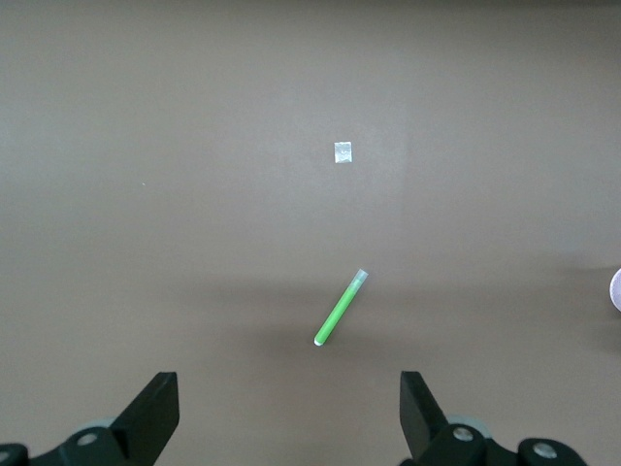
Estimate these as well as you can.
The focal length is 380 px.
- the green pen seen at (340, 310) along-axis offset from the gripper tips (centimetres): 38.8
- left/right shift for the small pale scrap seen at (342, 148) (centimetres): right by 5.1
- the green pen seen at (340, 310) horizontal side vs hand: right
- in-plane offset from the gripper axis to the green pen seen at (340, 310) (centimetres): right by 4.9, down by 8.0
